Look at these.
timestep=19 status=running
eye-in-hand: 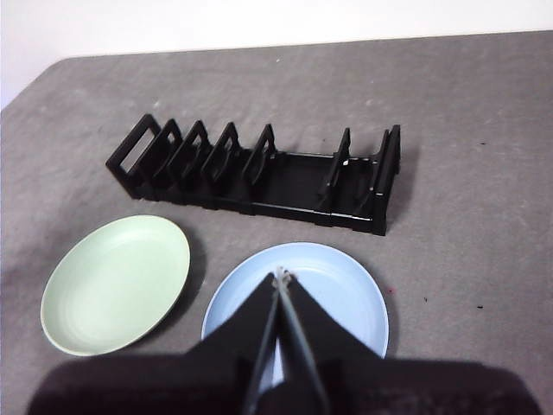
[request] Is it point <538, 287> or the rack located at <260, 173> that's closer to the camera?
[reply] point <538, 287>
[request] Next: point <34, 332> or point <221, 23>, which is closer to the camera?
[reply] point <34, 332>
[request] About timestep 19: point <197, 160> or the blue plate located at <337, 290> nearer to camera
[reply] the blue plate located at <337, 290>
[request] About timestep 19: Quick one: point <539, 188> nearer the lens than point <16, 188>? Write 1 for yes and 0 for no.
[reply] 1
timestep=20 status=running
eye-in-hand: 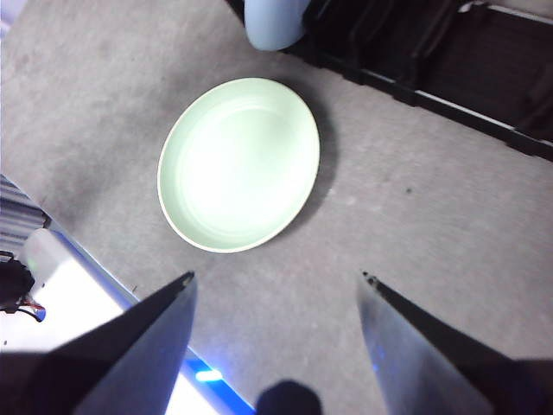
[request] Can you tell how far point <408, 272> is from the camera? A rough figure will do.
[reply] 0.35 m
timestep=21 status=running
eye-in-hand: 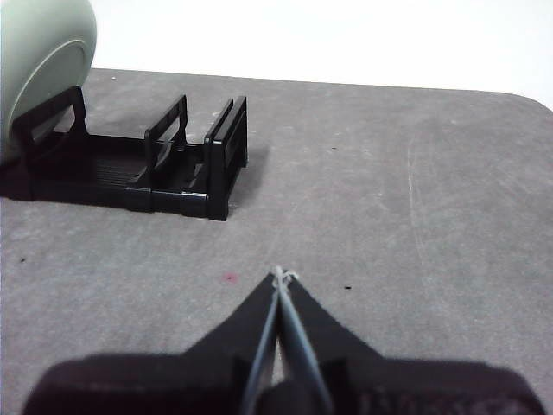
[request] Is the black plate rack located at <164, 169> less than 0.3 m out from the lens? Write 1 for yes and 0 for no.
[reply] 0
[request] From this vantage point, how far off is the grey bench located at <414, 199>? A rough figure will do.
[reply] 0.39 m
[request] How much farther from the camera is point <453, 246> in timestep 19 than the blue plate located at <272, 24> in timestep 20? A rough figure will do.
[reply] 0.07 m
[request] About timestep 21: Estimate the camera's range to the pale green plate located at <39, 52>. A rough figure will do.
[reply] 0.30 m
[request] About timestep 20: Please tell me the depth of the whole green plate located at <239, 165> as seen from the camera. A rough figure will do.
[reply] 0.45 m
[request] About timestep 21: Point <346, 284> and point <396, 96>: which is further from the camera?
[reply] point <396, 96>
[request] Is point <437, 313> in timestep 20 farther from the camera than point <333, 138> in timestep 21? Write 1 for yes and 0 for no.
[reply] 0
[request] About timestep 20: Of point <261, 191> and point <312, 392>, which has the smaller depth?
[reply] point <312, 392>
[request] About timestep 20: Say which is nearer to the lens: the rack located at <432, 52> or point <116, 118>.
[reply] the rack located at <432, 52>
